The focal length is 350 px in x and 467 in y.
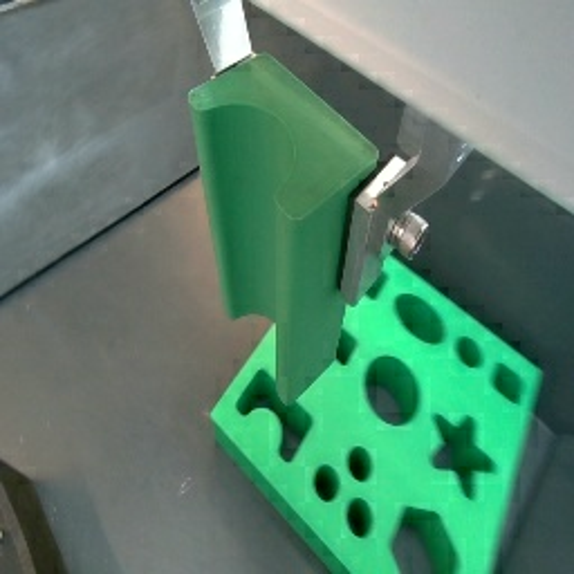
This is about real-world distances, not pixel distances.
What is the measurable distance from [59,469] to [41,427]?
41mm

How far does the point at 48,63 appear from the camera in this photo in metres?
0.41

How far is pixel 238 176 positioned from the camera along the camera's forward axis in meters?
0.14

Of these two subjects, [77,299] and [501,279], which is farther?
[77,299]

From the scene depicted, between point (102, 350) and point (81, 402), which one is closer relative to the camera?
point (81, 402)

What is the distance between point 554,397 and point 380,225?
372mm

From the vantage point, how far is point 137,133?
46.6cm

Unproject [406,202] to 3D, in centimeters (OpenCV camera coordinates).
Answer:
(3.8, -1.9, 10.4)

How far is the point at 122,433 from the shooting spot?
0.34 meters

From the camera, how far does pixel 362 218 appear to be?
10.7 cm

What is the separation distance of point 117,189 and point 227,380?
0.24 m

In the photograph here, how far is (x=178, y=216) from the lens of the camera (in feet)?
1.55

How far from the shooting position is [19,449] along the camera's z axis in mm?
329

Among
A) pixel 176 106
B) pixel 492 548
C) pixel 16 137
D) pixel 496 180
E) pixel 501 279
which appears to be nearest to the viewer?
pixel 492 548

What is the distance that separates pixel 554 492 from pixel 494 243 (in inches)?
7.34

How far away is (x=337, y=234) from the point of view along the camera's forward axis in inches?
4.69

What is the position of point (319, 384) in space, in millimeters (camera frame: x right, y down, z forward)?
(36, 68, 324)

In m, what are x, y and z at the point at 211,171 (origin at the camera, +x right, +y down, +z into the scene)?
(-0.028, -0.036, 0.144)

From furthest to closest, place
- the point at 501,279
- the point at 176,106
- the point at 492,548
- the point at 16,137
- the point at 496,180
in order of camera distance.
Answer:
the point at 176,106 → the point at 16,137 → the point at 501,279 → the point at 496,180 → the point at 492,548

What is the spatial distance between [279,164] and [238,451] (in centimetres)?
22.4

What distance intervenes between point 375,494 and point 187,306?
252 millimetres

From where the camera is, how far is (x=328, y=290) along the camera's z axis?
0.457 ft

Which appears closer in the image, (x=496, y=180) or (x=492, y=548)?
(x=492, y=548)
